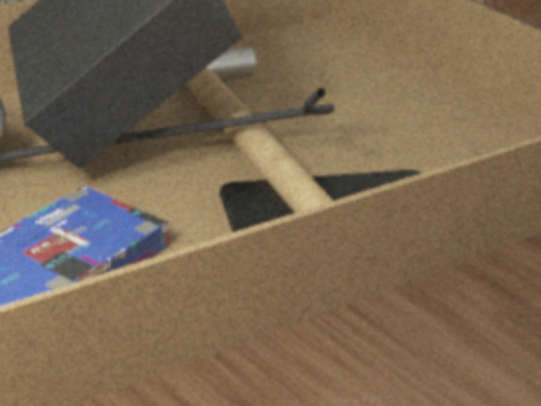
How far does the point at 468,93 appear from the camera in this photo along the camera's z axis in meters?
0.927

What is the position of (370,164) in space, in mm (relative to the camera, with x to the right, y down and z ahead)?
(74, -29, 808)

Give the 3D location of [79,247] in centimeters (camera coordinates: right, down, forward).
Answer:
(-11.8, 2.7, 65.4)

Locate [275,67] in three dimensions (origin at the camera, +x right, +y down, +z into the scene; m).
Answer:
(0.004, -0.121, 0.958)

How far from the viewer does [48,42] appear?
29.24 inches

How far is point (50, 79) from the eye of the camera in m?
0.711

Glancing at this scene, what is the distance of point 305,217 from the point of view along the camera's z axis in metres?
0.601

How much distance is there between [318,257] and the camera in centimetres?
62.2

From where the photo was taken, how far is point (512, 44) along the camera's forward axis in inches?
34.84

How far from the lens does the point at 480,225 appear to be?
698mm

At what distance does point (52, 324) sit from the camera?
530 mm

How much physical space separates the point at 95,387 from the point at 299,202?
21.2cm

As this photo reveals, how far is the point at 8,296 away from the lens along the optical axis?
23.85 inches
